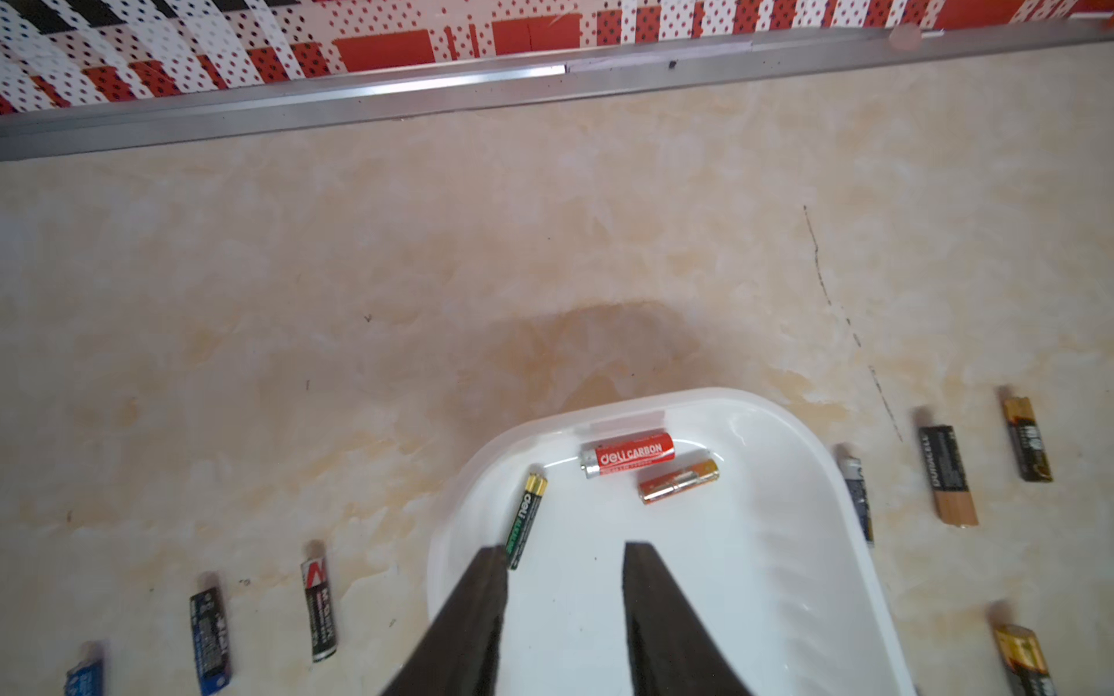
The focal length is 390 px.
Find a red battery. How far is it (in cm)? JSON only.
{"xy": [651, 450], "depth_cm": 20.5}
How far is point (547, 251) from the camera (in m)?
0.25
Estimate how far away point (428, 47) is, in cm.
30.6
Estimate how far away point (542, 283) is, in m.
0.25
